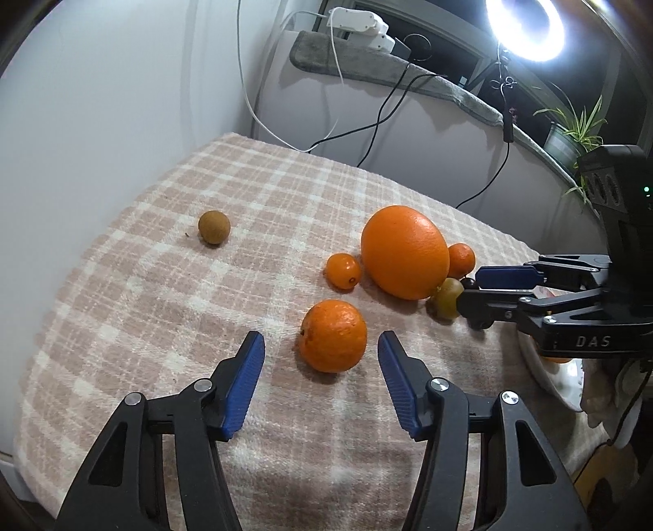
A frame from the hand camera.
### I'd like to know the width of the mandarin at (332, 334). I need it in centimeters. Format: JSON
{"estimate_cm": 3.4}

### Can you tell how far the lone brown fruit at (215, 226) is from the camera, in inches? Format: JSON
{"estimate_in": 6.7}

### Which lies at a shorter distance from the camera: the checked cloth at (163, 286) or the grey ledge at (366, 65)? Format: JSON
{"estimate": "checked cloth"}

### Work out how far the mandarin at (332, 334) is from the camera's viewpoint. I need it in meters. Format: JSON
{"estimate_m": 0.118}

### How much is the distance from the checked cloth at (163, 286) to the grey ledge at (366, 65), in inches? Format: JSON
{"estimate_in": 18.2}

